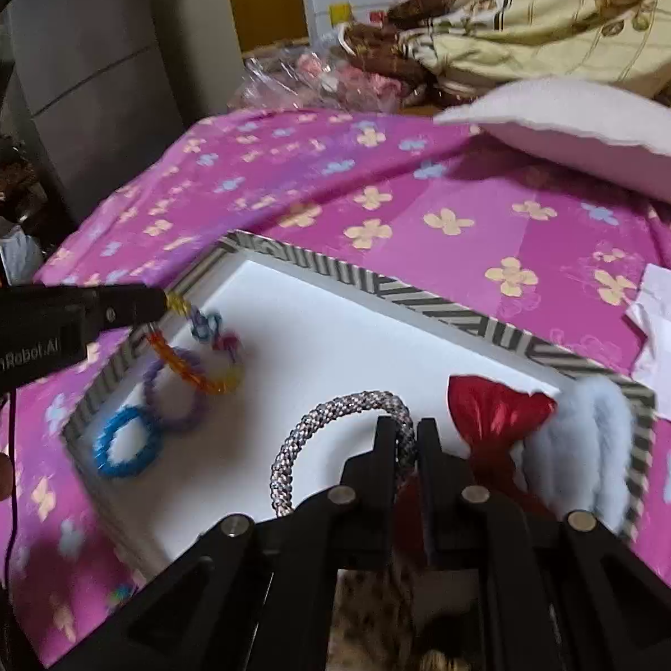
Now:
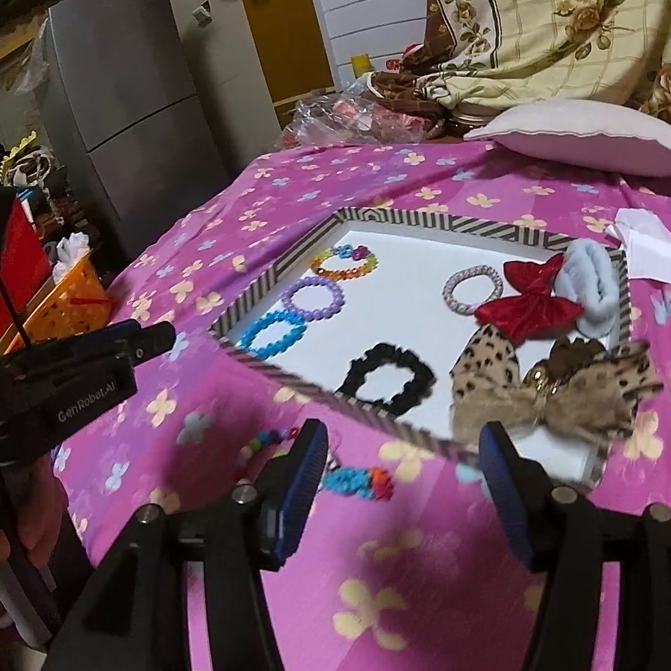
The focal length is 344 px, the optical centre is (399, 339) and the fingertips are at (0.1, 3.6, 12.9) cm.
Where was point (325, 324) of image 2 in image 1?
[182, 446]
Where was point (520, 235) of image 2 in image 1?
[489, 329]
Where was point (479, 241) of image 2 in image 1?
[421, 321]
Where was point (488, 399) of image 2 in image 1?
out of view
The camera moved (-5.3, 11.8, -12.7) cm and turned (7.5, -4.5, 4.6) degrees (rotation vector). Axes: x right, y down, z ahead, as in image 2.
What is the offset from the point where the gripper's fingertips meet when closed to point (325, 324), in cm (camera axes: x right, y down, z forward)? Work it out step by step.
Same point in image 1: (182, 446)
Lens distortion: too large to triangulate
Depth by eye ≈ 31.4 cm
Right of the camera ≈ -6.9 cm
Down from the camera ≈ -1.3 cm
From the fingertips = (right, down, depth) − fingertips = (-6.9, -1.3, 31.4) − (0.1, 3.6, 12.9) = (-7.0, -4.9, 18.5) cm
Between the fingers? no
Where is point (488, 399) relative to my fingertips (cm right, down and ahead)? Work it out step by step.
Same point in image 1: out of view, so can't triangulate
Depth by eye ≈ 19.6 cm
Right of the camera ≈ 5.2 cm
Down from the camera ≈ 3.6 cm
From the fingertips = (right, down, depth) − fingertips = (5.2, 3.6, 19.6) − (0.1, 3.6, 12.9) = (5.1, 0.0, 6.7) cm
Between the fingers? no
